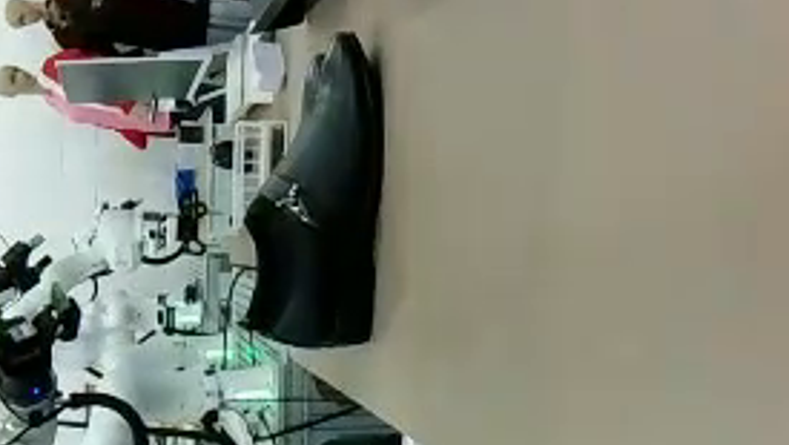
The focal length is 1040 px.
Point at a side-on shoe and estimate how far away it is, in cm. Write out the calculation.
Position in the image: (311, 193)
Edges: (303, 349), (324, 54)
Size in the image = √((324 - 303)² + (349 - 54)²) = 296 px
Real size ≈ 26.1 cm
Distance = focal length · real size / size in the image = 1040 · 26.1 / 296 = 91.7 cm
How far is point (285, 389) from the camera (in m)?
2.201
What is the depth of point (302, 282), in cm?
86.0
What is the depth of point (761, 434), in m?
0.354
